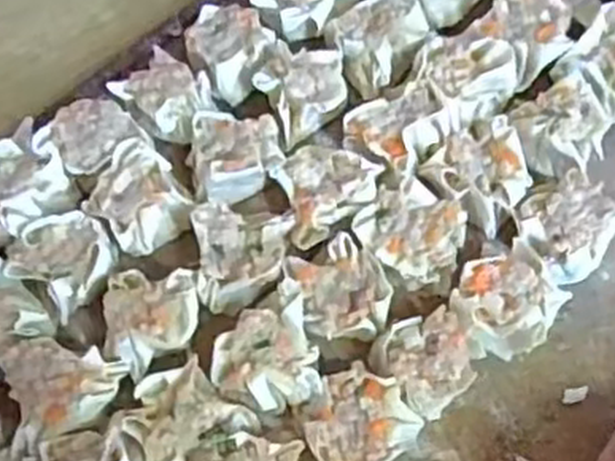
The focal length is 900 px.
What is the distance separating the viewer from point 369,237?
0.31 meters

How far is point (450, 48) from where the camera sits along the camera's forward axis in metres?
0.34

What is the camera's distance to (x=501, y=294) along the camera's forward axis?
0.30m

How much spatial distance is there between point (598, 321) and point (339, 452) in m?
0.11

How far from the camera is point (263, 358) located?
0.30 meters

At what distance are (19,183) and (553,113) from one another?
0.640ft

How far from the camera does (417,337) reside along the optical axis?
0.30 m

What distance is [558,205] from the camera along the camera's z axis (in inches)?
12.36

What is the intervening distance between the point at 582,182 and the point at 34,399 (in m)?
0.20

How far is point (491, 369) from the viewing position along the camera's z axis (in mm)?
313

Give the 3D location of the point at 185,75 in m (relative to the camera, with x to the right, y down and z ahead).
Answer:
(-0.046, -0.058, 0.345)

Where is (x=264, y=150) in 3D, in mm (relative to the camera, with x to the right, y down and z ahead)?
(-15, -29, 330)

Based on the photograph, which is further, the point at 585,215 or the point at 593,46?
the point at 593,46

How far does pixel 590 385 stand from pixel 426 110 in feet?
0.38

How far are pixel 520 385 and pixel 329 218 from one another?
9.0cm

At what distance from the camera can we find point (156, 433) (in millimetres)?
289

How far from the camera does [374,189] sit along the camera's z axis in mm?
321

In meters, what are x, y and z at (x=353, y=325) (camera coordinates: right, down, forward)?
(0.016, 0.032, 0.303)

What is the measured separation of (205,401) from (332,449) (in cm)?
4.4
